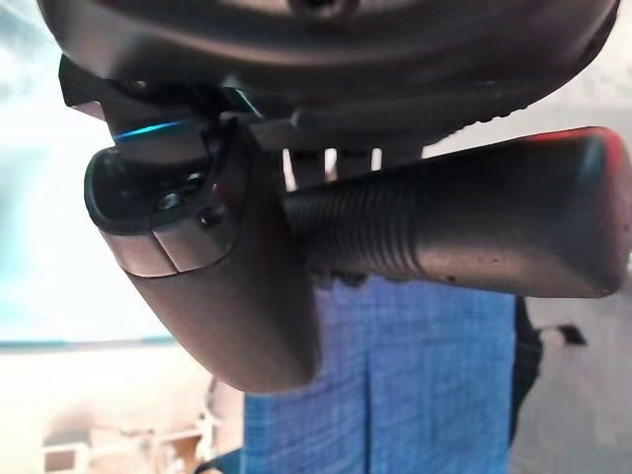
Tell me the distance from the camera to the point at (335, 136).
Approx. 8.1 centimetres
For this image, determine the depth of the point at (408, 433).
Approx. 24.7 centimetres
the depth at the point at (593, 343)?
Approx. 52.5 centimetres
Give me the range from the camera to the point at (118, 63).
Approx. 4.3 centimetres
What's the additional depth of the point at (297, 418) compared with the point at (263, 221)?
Approx. 13.6 centimetres
